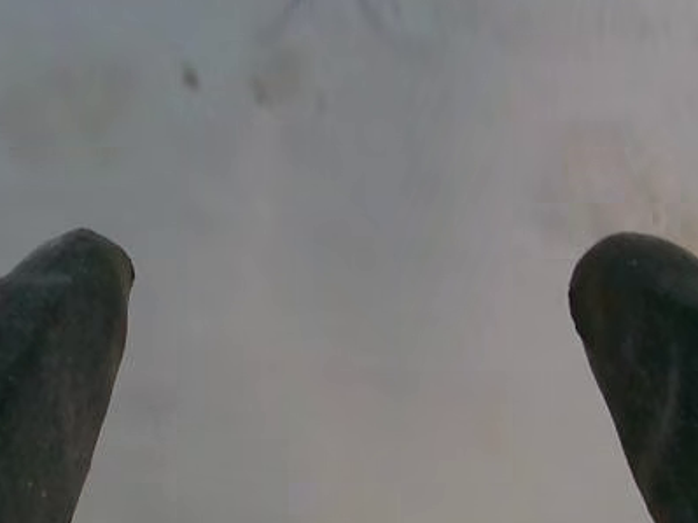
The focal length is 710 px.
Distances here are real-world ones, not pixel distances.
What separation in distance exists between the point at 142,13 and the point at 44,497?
299 mm

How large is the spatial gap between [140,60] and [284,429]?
0.217 m

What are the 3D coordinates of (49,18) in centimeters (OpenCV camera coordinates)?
(-14.7, -11.9, 32.9)

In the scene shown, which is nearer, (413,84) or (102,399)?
(102,399)

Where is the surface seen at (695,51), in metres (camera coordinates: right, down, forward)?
(0.149, -0.091, 0.314)

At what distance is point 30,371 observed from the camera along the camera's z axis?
66mm

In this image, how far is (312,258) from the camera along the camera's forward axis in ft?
1.200

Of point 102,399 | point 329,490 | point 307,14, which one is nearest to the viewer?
point 102,399

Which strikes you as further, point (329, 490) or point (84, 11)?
point (329, 490)

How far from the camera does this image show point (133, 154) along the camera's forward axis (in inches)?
13.90

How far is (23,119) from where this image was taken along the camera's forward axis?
1.150 ft

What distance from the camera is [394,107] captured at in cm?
33.3

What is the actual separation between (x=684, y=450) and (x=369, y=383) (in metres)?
0.316

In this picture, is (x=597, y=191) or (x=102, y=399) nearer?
(x=102, y=399)

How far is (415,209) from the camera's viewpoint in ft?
1.151

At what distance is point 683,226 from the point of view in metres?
0.345

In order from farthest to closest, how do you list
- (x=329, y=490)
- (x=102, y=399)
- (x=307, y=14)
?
(x=329, y=490) → (x=307, y=14) → (x=102, y=399)

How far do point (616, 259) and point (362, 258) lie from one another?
0.887 ft

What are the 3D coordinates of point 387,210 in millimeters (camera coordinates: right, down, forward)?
(18, -25, 353)

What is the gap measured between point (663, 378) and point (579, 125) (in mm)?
267

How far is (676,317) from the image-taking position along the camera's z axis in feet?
0.262

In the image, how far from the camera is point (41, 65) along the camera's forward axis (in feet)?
1.112

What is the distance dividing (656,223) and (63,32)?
0.982 ft
